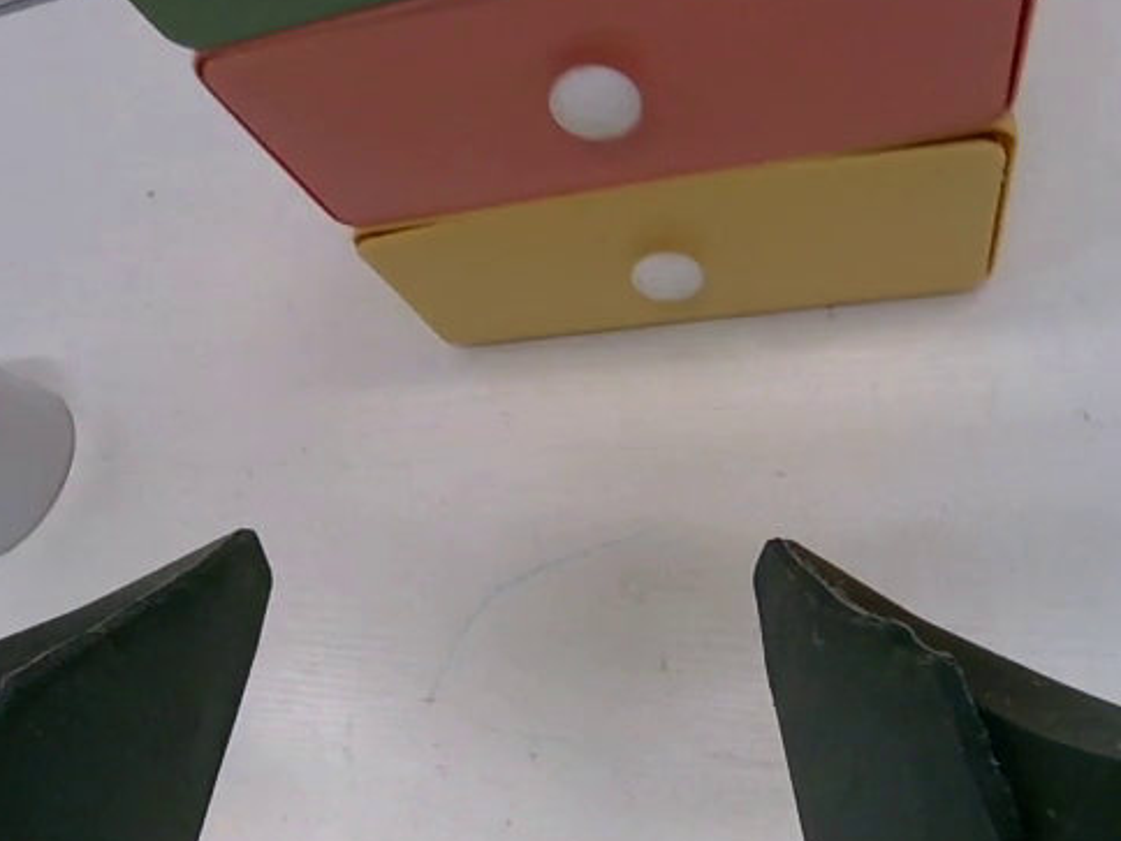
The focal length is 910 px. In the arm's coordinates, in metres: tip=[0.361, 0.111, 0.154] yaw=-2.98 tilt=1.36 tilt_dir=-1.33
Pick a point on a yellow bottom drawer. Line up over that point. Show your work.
Yellow bottom drawer: pixel (781, 237)
Where the gripper would land: (692, 713)
Gap right in the picture ≈ 0.045 m
Gap up in the picture ≈ 0.119 m
Picture right, in the arm's axes = (cos(yaw), sin(yaw)) = (cos(-2.98), sin(-2.98)) = (-0.987, -0.161)
Picture up, in the arm's axes = (-sin(yaw), cos(yaw)) = (0.161, -0.987)
Move = gap right × picture right + gap up × picture up = 0.045 × (-0.987, -0.161) + 0.119 × (0.161, -0.987) = (-0.025, -0.125) m
New position = tip + move = (0.361, 0.111) + (-0.025, -0.125) = (0.336, -0.014) m
Distance to move = √((-0.025)² + (-0.125)²) = 0.127 m
Already lined up (within 0.02 m)? 0.127 ≥ 0.02, so no
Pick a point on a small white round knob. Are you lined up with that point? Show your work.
Small white round knob: pixel (596, 100)
Where the gripper would land: (692, 713)
Gap right in the picture ≈ 0.012 m, after correcting for the viewing angle (in raw pixels, the point is left of the landing spot)
Gap up in the picture ≈ 0.117 m
Picture right, in the arm's axes = (cos(yaw), sin(yaw)) = (cos(-2.98), sin(-2.98)) = (-0.987, -0.161)
Picture up, in the arm's axes = (-sin(yaw), cos(yaw)) = (0.161, -0.987)
Move = gap right × picture right + gap up × picture up = 0.012 × (-0.987, -0.161) + 0.117 × (0.161, -0.987) = (0.007, -0.117) m
New position = tip + move = (0.361, 0.111) + (0.007, -0.117) = (0.368, -0.006) m
Distance to move = √(0.007² + (-0.117)²) = 0.117 m
Lined up (within 0.02 m)? 0.117 ≥ 0.02, so no
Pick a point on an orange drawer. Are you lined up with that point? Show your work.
Orange drawer: pixel (853, 19)
Where the gripper would land: (692, 713)
Gap right in the picture ≈ 0.069 m
Gap up in the picture ≈ 0.113 m
Picture right, in the arm's axes = (cos(yaw), sin(yaw)) = (cos(-2.98), sin(-2.98)) = (-0.987, -0.161)
Picture up, in the arm's axes = (-sin(yaw), cos(yaw)) = (0.161, -0.987)
Move = gap right × picture right + gap up × picture up = 0.069 × (-0.987, -0.161) + 0.113 × (0.161, -0.987) = (-0.050, -0.123) m
New position = tip + move = (0.361, 0.111) + (-0.050, -0.123) = (0.311, -0.012) m
Distance to move = √((-0.050)² + (-0.123)²) = 0.133 m
Lined up (within 0.02 m)? 0.133 ≥ 0.02, so no
